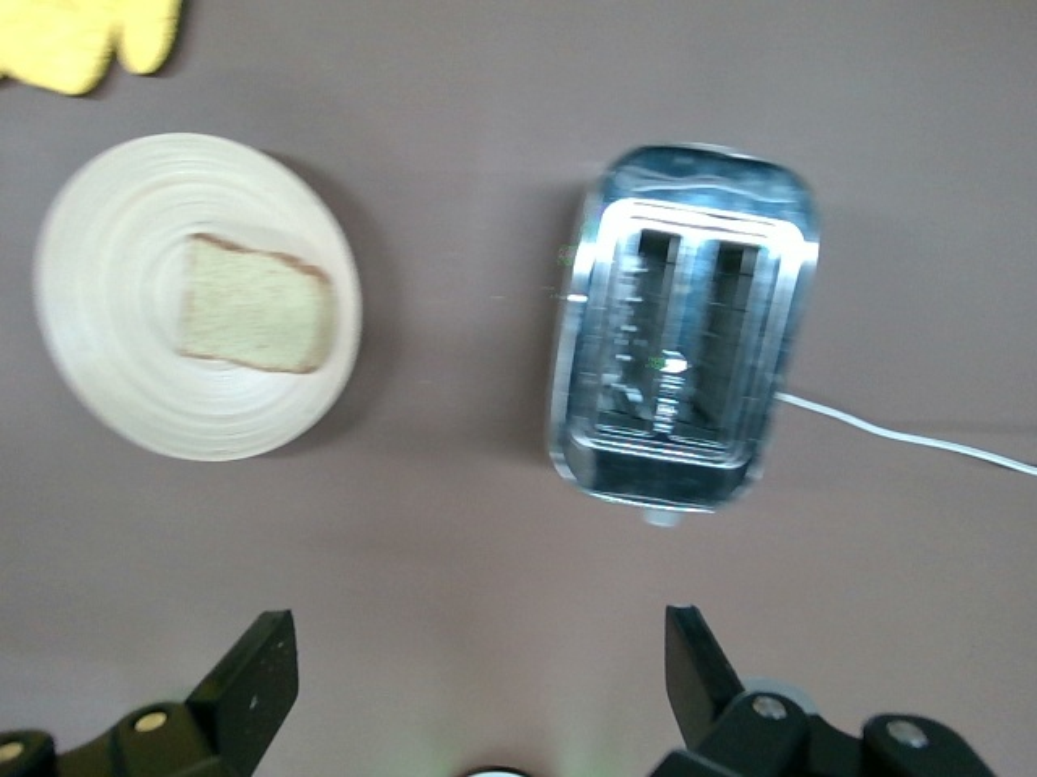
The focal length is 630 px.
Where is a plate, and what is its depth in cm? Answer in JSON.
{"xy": [120, 225], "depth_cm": 59.4}
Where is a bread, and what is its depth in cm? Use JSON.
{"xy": [256, 311], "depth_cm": 58.7}
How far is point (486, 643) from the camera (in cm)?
67.7
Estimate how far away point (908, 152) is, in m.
0.555
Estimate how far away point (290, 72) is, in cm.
57.2
